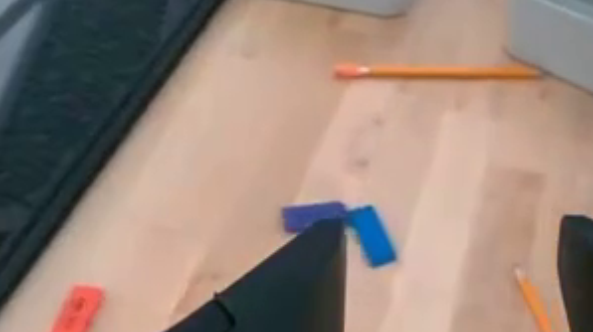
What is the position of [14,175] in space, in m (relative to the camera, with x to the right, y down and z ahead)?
(-0.367, 0.012, 0.921)

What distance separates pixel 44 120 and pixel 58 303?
0.556 m

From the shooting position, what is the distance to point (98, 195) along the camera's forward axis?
1.761ft

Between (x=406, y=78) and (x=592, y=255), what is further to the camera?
(x=406, y=78)

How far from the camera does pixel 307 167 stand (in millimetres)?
538

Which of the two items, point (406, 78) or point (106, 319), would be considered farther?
point (406, 78)

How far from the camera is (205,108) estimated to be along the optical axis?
588 millimetres

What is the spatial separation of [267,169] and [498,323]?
0.720 ft

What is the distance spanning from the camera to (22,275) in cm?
49.6

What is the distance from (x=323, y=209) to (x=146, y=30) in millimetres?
686

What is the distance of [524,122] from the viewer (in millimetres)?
550

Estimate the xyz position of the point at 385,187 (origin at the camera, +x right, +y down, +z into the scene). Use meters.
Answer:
(0.073, 0.018, 0.520)

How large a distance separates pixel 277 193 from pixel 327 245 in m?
0.431

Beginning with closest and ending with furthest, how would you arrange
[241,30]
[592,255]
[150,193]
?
[592,255] → [150,193] → [241,30]

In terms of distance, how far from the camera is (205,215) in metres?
0.516

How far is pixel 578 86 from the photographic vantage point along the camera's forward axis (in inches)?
22.28

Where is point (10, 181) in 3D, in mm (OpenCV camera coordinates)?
(-369, 20, 914)

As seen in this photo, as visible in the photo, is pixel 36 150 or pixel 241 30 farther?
pixel 36 150

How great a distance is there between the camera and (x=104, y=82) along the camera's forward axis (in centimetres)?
101.6

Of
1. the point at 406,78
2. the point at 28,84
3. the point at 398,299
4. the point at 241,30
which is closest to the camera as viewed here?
the point at 398,299

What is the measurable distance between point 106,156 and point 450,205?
283 millimetres

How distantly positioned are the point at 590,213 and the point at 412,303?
0.535 ft

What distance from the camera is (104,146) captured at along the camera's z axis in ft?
1.816
